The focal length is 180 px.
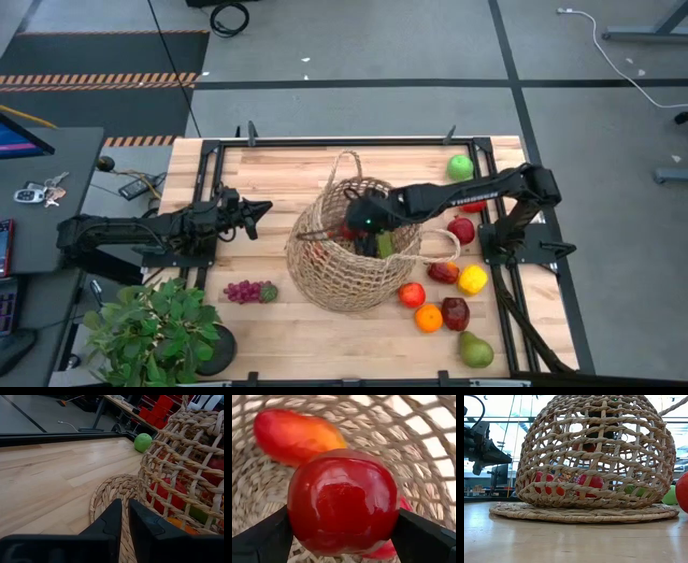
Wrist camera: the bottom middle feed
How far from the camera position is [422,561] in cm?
7.5

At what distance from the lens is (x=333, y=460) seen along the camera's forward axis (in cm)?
8.5

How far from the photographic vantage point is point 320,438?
19.7cm

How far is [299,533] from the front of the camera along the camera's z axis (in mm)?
84

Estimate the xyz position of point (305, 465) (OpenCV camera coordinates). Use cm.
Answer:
(-1.9, -0.7, 8.7)

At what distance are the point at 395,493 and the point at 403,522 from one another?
0.048 feet

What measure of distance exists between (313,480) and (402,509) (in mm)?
50

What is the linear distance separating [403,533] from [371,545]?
0.055 feet

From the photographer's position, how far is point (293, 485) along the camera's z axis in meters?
0.085

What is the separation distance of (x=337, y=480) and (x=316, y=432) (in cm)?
13.1

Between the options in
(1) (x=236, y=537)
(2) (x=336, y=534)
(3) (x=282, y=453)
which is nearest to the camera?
(1) (x=236, y=537)

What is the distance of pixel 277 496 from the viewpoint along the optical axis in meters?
0.231

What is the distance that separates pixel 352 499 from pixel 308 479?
0.88 inches

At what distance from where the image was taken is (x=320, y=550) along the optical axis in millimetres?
88

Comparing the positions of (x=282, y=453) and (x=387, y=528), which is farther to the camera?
(x=282, y=453)

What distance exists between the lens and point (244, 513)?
0.720ft

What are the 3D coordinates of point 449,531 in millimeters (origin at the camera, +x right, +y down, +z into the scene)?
(41, 21, 74)

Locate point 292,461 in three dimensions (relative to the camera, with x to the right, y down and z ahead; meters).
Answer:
(-0.061, -0.020, 0.201)

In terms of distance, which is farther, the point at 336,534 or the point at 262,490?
the point at 262,490

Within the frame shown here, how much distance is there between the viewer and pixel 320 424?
20.4cm

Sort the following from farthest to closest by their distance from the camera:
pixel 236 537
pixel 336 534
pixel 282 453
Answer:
pixel 282 453 → pixel 336 534 → pixel 236 537

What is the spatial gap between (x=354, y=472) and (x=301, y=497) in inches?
1.07
